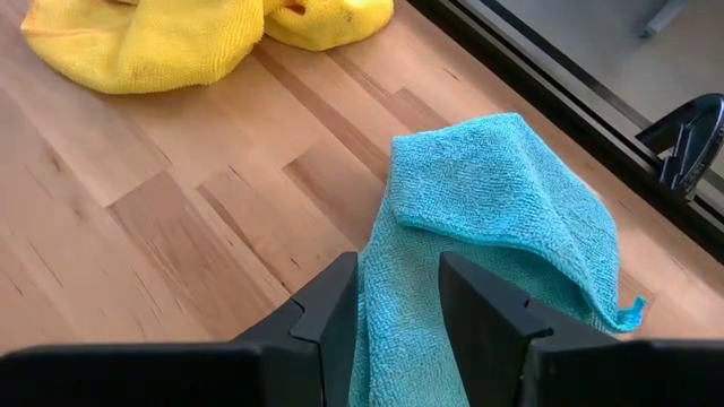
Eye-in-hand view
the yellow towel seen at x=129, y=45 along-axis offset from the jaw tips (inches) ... 5.6
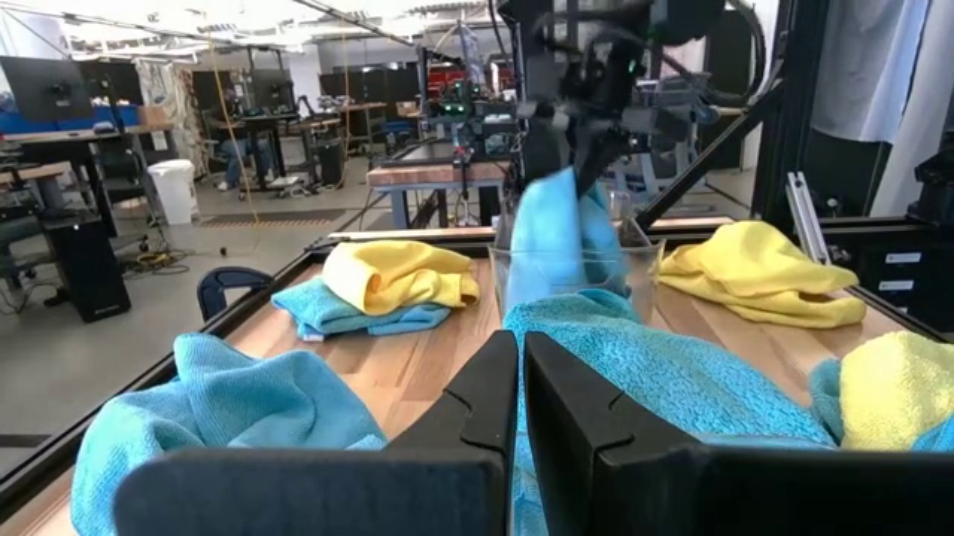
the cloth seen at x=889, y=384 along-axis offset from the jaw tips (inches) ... 6.2
